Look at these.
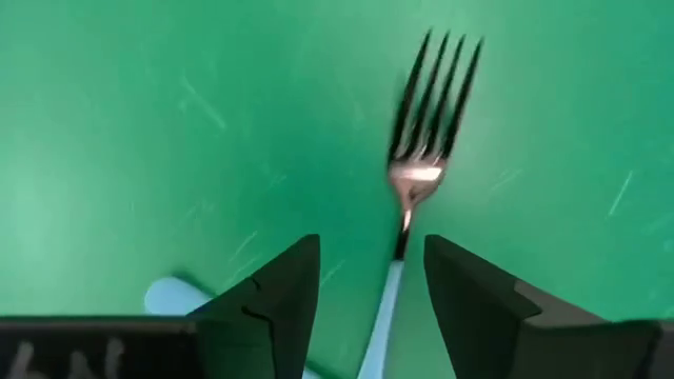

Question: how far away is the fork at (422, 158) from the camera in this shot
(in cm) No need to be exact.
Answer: It's about 13 centimeters away.

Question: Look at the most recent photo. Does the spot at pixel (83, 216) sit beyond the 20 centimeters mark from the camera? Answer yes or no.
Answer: No

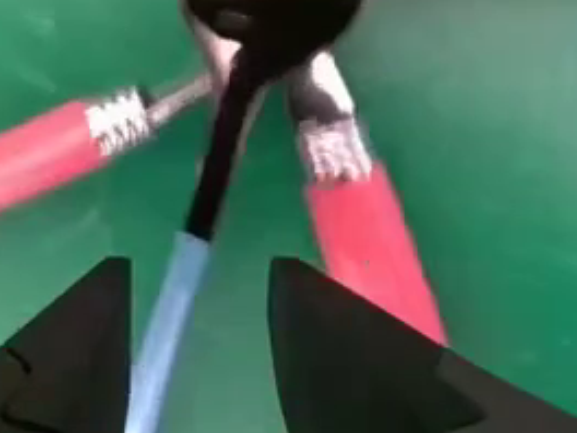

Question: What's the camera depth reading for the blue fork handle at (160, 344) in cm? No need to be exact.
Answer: Depth: 13 centimeters.

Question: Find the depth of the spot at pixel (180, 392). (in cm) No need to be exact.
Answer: Approximately 14 centimeters.

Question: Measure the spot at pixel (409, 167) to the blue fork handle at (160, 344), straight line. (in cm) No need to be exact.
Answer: Looks like 5 centimeters.

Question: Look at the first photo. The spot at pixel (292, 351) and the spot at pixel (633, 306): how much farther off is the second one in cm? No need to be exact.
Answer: 5 centimeters.

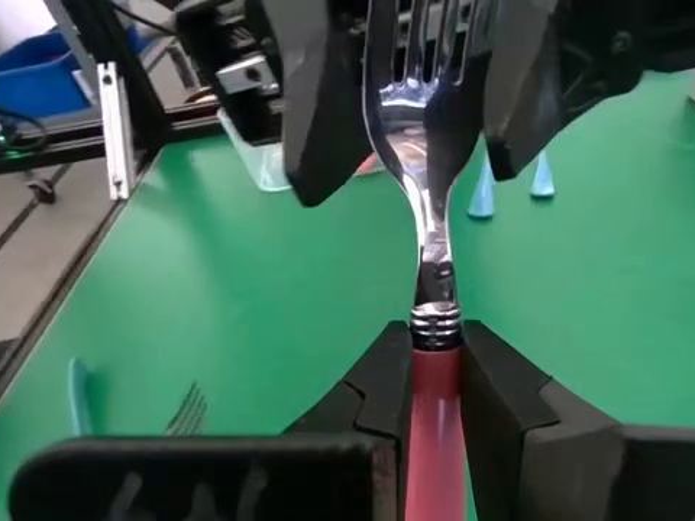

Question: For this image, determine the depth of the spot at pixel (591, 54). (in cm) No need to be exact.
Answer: Its depth is about 13 centimeters.

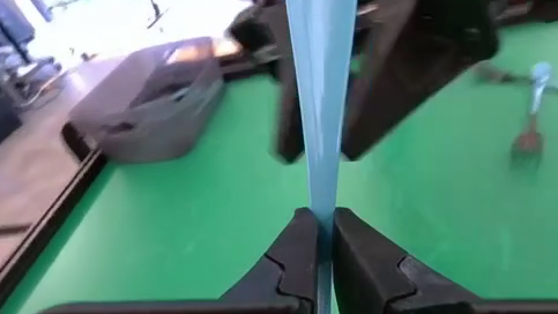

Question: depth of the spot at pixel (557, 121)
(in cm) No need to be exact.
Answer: Around 33 centimeters.

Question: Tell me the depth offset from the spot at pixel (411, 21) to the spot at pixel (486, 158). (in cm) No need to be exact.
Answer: Depth difference is 19 centimeters.

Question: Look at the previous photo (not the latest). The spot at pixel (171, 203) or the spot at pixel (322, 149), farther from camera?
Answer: The spot at pixel (171, 203) is deeper.

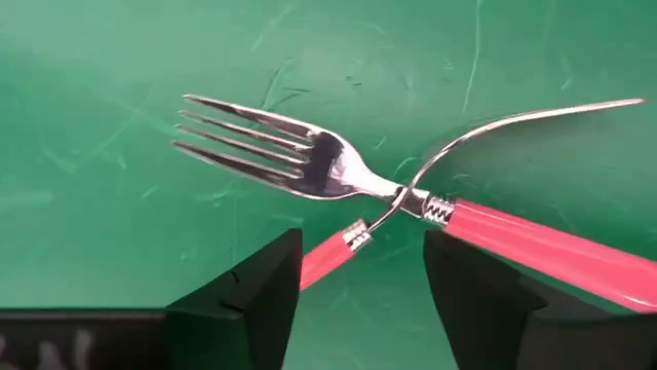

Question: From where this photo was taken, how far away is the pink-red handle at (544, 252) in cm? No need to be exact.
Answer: Its depth is about 11 centimeters.

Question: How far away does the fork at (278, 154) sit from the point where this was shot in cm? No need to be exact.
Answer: It's about 14 centimeters away.

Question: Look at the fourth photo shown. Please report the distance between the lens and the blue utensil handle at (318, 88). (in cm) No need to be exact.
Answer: The depth is 9 centimeters.

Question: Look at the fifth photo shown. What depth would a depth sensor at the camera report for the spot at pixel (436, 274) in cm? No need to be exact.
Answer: That's 9 centimeters.

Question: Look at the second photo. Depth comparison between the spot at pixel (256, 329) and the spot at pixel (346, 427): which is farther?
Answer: The more distant is the spot at pixel (256, 329).

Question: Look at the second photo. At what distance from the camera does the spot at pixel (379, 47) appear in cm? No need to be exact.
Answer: Roughly 12 centimeters from the viewpoint.

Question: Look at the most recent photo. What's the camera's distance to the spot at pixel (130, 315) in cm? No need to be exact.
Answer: Somewhere near 4 centimeters.

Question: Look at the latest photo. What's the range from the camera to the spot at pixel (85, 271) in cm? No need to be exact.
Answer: It's 16 centimeters away.

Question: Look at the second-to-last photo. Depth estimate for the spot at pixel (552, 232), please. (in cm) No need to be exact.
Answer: The camera is 25 centimeters from the spot at pixel (552, 232).

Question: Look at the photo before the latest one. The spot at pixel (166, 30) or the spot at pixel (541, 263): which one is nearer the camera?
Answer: The spot at pixel (541, 263).

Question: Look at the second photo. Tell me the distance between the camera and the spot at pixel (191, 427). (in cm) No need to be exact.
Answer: Maybe 14 centimeters.

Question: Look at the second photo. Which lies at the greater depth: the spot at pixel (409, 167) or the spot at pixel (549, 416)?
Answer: Looks like the spot at pixel (409, 167).

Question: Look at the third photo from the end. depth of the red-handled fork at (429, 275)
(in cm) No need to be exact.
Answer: Somewhere near 10 centimeters.

